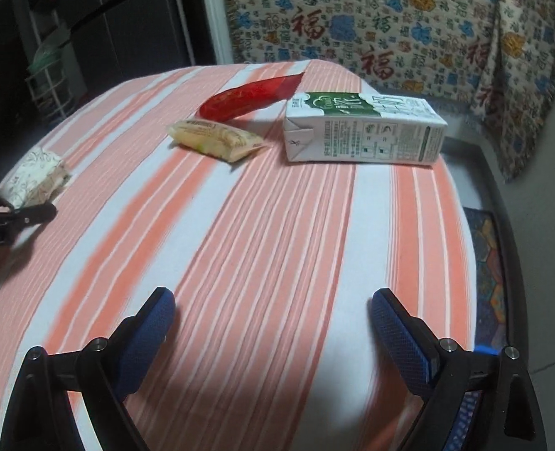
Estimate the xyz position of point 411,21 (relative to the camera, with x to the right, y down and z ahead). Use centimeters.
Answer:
(43.4, -64.5, 53.8)

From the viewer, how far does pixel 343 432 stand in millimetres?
78

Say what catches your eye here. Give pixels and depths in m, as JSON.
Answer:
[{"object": "milk carton", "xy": [361, 129], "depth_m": 0.151}]

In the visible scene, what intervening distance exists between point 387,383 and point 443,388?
47mm

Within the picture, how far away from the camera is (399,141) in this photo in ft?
0.506

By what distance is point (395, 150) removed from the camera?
0.160 meters

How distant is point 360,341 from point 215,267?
0.085 metres

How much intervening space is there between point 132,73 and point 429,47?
130.8 centimetres

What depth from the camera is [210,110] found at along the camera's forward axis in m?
0.225

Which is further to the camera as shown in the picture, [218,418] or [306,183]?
[306,183]

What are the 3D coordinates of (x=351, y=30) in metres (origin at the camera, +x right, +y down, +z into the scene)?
(0.249, -0.639, 0.641)

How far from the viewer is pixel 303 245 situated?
0.140 m

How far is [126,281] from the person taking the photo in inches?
5.28

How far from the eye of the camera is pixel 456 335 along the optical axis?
95mm

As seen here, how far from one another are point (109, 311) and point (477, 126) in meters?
1.049

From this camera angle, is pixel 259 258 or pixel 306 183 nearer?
pixel 259 258

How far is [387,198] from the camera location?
0.499 ft

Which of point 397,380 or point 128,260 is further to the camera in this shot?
point 128,260
